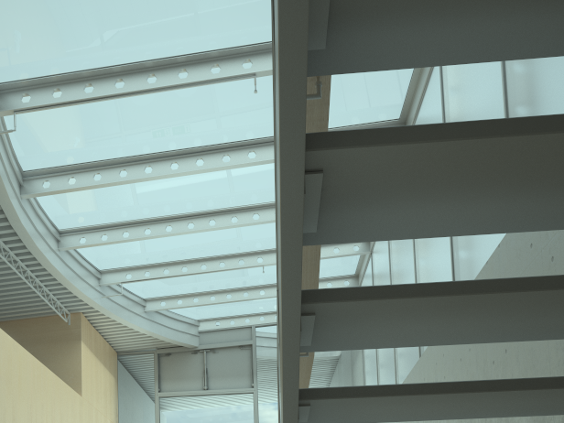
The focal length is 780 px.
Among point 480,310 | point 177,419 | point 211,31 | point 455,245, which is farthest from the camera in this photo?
point 177,419

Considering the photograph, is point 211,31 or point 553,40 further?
point 211,31

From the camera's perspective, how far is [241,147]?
9659 mm

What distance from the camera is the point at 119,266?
12.6 metres

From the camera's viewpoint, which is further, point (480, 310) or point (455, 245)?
point (455, 245)

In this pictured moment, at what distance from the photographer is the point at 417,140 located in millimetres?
1742

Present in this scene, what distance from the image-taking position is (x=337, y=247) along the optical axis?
12.9 metres

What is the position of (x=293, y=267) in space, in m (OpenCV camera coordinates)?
(0.03, 0.13, 1.91)

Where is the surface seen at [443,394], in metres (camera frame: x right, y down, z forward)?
(0.52, 0.56, 2.49)

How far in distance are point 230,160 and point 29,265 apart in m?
3.31

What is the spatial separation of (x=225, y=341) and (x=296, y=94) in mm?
14483

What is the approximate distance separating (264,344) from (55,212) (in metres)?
6.33

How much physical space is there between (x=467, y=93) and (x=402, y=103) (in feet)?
7.88

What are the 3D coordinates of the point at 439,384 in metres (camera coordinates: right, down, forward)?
(0.51, 0.53, 2.50)

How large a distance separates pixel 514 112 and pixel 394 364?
5.35 metres

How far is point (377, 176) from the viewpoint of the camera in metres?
1.85

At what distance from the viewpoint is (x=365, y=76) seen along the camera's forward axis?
882 centimetres

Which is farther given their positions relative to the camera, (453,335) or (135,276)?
(135,276)

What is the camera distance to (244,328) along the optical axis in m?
15.9

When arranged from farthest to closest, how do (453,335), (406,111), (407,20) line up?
(406,111) → (453,335) → (407,20)

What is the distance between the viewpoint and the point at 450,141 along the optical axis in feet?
5.72

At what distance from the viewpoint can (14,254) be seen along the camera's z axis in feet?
33.9

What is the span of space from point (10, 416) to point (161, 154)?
3.49m
